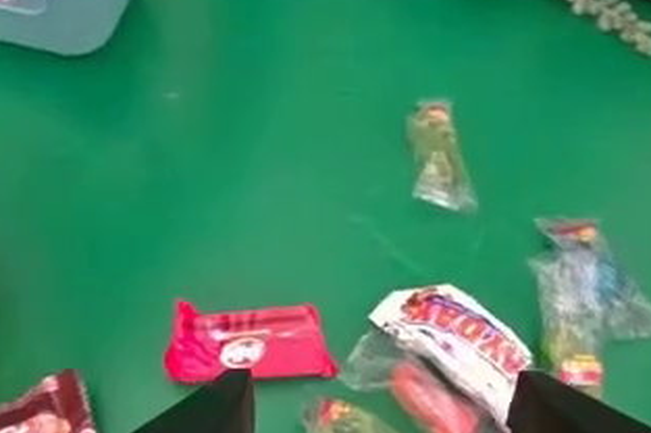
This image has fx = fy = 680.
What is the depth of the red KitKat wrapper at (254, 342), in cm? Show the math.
Real span ≈ 7.0 cm
Opposite edges: (171, 342), (325, 342)
Span in the image = 325 - 171 = 154 px
Depth = focal length * real span / span in the image = 680 * 7.0 / 154 = 30.9 cm
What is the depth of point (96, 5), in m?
0.360
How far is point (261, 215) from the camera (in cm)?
35.5
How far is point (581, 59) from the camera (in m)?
0.433
